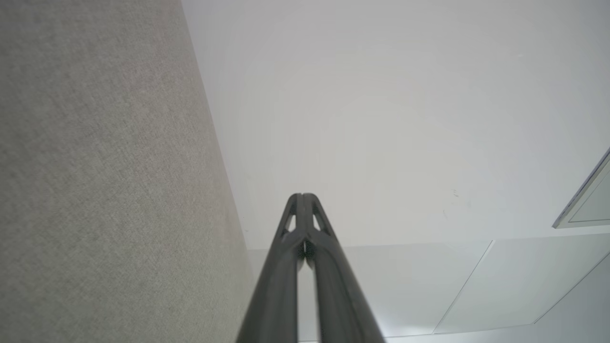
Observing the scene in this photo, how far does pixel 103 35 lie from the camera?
17.1cm

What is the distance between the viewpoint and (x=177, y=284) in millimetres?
253

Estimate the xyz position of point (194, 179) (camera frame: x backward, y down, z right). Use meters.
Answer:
(-0.304, 0.021, -0.140)

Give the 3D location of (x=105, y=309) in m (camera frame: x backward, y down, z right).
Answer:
(-0.165, 0.108, -0.145)

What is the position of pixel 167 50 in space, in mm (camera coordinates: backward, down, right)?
(-263, -128, -154)

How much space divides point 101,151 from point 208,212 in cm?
19.2

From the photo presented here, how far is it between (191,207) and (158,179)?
7.3 cm

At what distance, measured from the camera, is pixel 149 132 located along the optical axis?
8.67 inches

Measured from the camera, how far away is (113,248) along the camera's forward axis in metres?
0.173

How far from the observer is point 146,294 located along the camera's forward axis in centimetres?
20.7

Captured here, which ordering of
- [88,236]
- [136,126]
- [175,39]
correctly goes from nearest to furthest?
[88,236]
[136,126]
[175,39]

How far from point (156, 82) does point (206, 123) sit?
0.127m

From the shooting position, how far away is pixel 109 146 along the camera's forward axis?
6.83 inches

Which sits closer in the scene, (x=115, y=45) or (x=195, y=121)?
(x=115, y=45)

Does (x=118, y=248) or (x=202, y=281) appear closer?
(x=118, y=248)

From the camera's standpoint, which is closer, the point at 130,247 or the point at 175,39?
the point at 130,247

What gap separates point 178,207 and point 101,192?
10.1 cm

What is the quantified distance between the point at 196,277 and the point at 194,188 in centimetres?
11.3

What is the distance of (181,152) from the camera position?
0.906 feet

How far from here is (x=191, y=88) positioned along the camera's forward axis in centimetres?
32.1

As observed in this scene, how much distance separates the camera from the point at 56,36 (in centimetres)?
13.5

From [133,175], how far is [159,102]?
0.085 meters

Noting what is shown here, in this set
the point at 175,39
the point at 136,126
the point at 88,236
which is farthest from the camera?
the point at 175,39
